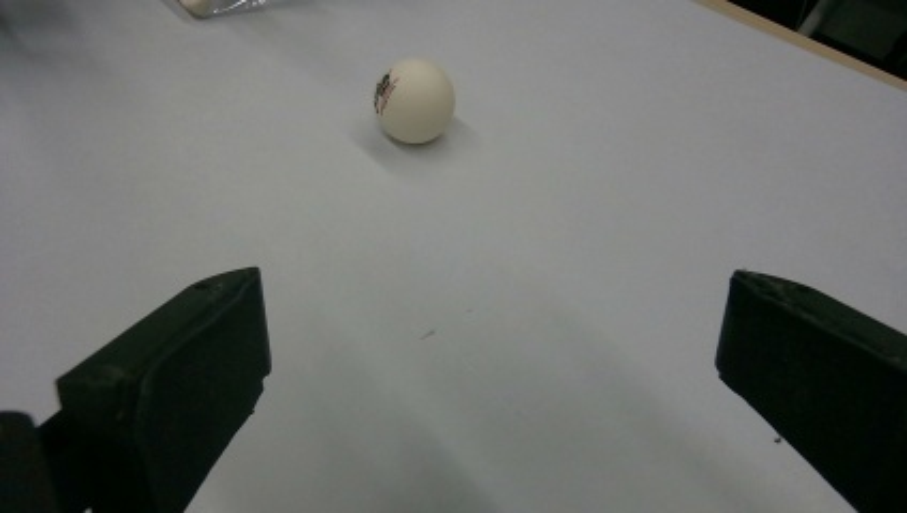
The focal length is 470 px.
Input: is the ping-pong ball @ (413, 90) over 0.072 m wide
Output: no
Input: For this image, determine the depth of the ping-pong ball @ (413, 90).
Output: around 0.210 m
